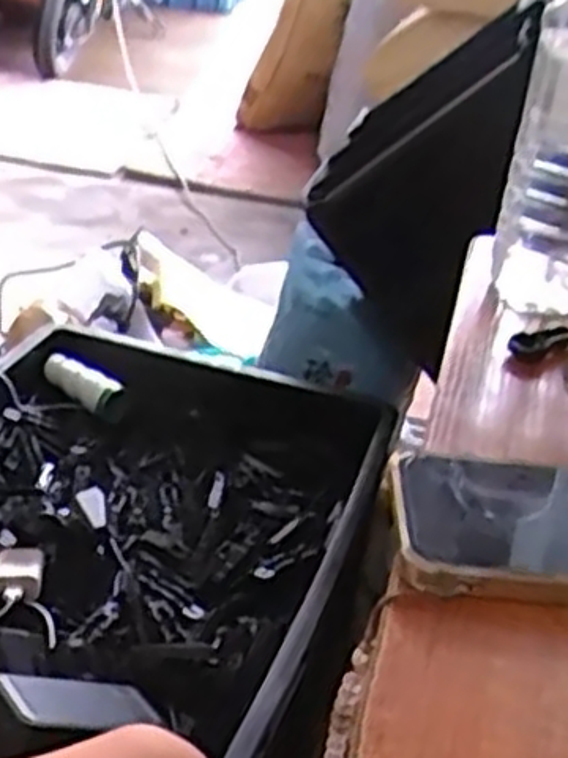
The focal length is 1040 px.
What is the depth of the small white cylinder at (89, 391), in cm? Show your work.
Opposite edges: (45, 361), (124, 407)
Physical size ≈ 9.8 cm
Size in the image = √((124 - 45)² + (407 - 361)²) = 91 px
Depth = focal length · physical size / size in the image = 1040 · 9.8 / 91 = 112.0 cm
